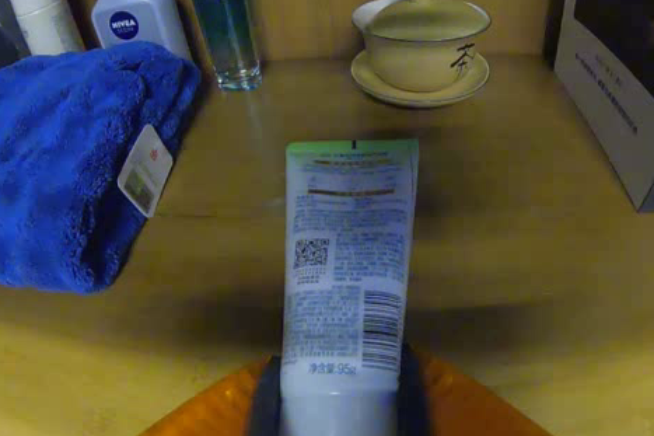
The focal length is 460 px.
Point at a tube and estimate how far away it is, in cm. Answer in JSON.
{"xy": [345, 289], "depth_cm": 12.3}
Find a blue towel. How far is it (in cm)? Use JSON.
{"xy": [21, 219], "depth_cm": 17.1}
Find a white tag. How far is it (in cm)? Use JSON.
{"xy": [151, 163], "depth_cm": 24.3}
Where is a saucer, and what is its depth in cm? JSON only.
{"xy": [419, 100], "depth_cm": 28.7}
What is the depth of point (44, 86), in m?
0.249
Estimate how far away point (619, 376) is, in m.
0.138
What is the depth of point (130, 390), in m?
0.153
